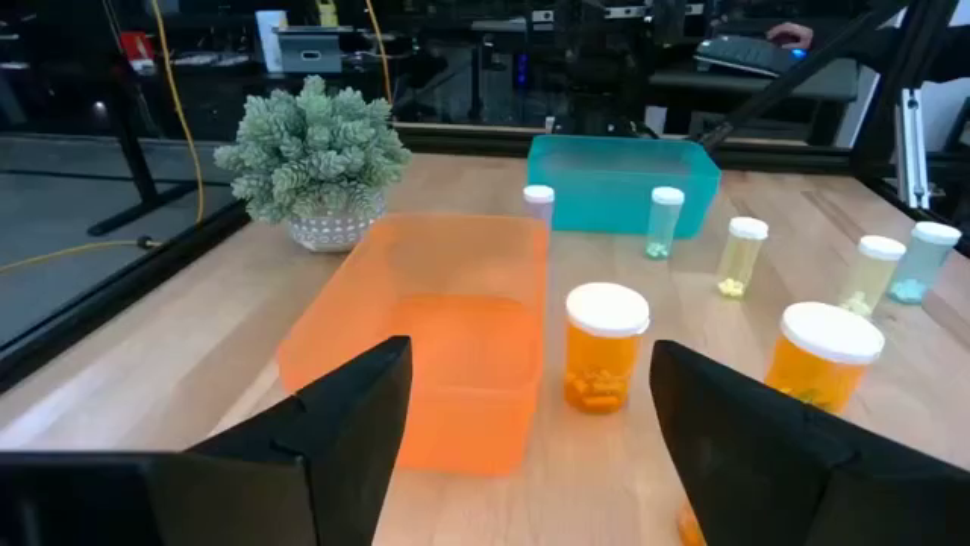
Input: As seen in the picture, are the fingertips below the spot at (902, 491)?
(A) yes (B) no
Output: B
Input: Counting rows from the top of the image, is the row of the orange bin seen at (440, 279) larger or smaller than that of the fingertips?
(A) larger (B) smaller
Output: B
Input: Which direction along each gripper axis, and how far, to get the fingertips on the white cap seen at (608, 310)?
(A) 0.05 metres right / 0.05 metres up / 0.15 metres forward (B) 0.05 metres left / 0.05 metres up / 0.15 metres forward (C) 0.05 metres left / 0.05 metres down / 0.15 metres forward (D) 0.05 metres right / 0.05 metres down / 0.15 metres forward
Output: D
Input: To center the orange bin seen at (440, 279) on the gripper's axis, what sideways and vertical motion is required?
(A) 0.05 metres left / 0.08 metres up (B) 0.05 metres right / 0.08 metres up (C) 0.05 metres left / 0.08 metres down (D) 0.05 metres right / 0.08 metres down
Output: C
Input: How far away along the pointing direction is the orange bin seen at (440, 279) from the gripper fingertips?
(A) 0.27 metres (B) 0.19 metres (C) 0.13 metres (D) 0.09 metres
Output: A
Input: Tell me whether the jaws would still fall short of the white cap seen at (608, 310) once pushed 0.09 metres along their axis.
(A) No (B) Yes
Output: B
